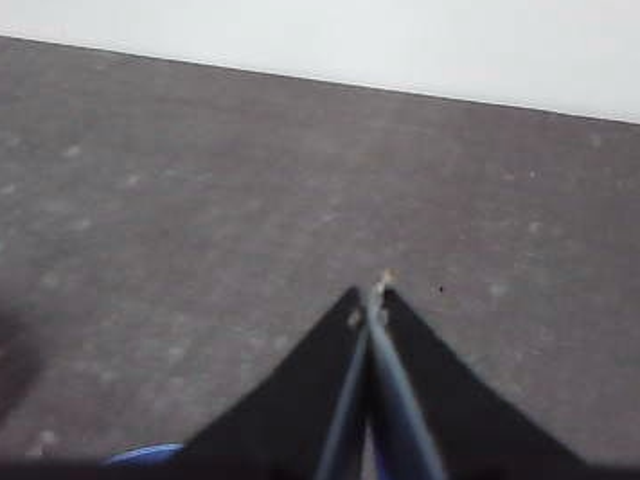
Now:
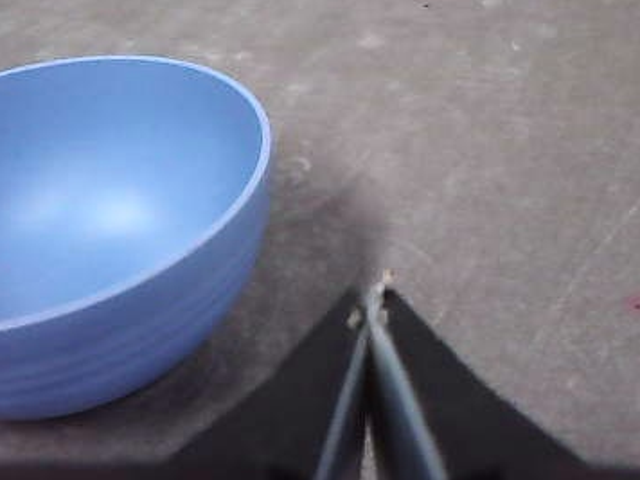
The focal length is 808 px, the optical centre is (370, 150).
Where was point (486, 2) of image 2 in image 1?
[493, 291]
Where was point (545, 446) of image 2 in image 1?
on the gripper
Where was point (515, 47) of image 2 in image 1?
[517, 356]
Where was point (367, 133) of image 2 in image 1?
hidden
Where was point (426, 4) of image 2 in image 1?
[441, 288]
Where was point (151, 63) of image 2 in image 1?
hidden
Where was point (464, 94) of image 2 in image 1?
hidden
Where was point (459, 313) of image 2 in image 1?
out of view
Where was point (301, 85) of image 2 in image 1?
hidden
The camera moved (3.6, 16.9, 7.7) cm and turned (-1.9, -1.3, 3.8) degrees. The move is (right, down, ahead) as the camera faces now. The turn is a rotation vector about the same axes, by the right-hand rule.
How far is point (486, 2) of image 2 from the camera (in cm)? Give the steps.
Match in image 1: (493, 291)
Lens distortion: small
With the camera's turn undone = (493, 291) rotated by (1.9, 1.3, -3.8) degrees = (519, 255)
Disparity in y = 255 − 2 = 253 px
Pixels from centre = 255 − 150 = 105 px
Depth = (focal length × move down − pixels from centre × move ahead) ÷ disparity = (808 × 16.9 − 105 × 7.7) ÷ 253 = (13655.2 − 808.5) ÷ 253 = 12846.7 ÷ 253 = 50.8 cm
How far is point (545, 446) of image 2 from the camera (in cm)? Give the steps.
Match in image 1: it moves with the camera, so can't triangulate
Depth ≈ 8.5 cm
